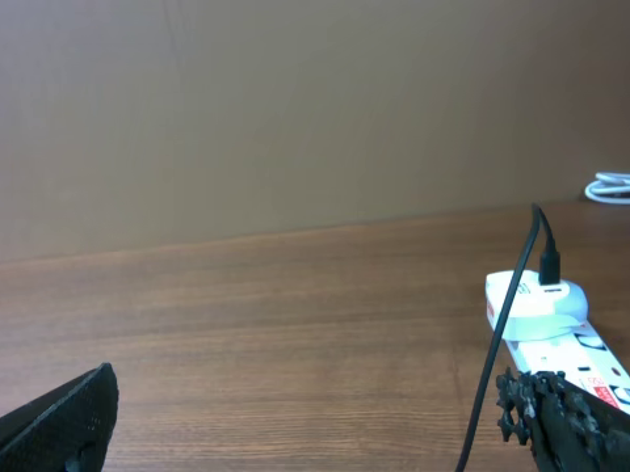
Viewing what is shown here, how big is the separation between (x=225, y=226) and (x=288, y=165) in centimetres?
14.0

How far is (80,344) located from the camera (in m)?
0.462

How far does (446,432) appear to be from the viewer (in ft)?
0.956

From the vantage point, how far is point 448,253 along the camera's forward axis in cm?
51.2

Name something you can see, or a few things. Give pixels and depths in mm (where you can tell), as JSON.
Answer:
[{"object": "charger cable", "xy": [500, 334]}, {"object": "socket", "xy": [563, 328], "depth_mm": 315}]

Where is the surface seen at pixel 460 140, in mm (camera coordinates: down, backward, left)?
(-130, -578, -199)

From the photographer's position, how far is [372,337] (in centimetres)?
39.5

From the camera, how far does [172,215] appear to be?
660mm

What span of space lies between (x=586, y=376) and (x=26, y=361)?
51.6 centimetres

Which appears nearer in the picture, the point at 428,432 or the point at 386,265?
the point at 428,432

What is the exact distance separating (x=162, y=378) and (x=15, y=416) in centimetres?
34.8

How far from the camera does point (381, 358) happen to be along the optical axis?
1.205ft

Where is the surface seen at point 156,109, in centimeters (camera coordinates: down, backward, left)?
(-17.6, -59.3, 21.9)

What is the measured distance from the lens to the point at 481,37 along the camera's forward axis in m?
0.522

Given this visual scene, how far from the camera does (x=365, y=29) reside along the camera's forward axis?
0.529 metres

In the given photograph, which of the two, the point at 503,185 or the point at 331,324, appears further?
the point at 503,185

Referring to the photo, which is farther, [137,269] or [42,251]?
[42,251]

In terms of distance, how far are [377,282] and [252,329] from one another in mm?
147
